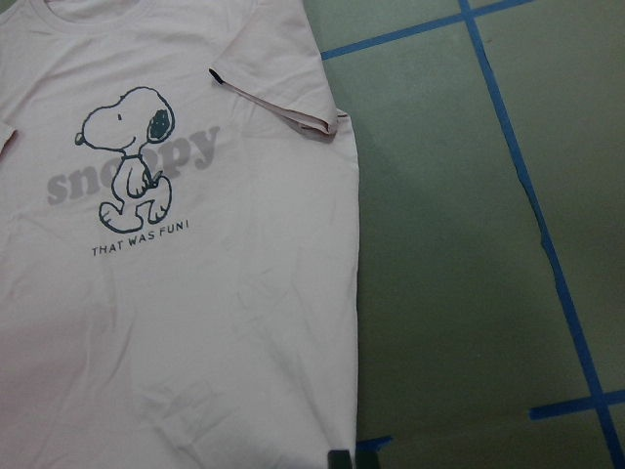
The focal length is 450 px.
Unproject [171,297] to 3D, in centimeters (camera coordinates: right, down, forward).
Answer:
(-14.1, 6.4, 44.8)

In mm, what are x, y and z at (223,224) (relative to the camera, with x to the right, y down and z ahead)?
(-92, -9, 459)

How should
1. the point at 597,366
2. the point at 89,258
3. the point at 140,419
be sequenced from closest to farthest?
the point at 597,366
the point at 140,419
the point at 89,258

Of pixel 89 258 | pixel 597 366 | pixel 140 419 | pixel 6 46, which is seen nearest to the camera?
pixel 597 366

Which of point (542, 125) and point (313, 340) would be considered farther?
point (542, 125)

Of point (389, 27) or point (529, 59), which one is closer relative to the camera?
point (529, 59)

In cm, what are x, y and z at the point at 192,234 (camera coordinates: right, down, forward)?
(-12.3, 0.2, 46.1)

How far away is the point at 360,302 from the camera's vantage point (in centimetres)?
42.7

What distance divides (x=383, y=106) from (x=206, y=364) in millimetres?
312

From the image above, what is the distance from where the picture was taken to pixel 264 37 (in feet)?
1.683

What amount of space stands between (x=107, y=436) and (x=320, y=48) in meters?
0.447

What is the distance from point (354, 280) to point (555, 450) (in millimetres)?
218

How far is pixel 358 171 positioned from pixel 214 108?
17.8 cm

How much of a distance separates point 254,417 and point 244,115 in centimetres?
30.6

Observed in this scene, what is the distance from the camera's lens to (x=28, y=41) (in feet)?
1.853

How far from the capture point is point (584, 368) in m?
0.386

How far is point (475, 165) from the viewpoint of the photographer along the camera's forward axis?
1.455 ft

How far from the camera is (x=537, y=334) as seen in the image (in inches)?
15.69

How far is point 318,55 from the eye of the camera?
1.626 ft

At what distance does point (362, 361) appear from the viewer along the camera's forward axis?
41.4cm

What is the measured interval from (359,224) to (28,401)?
0.369m

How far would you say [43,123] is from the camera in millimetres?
532

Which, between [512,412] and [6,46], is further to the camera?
[6,46]
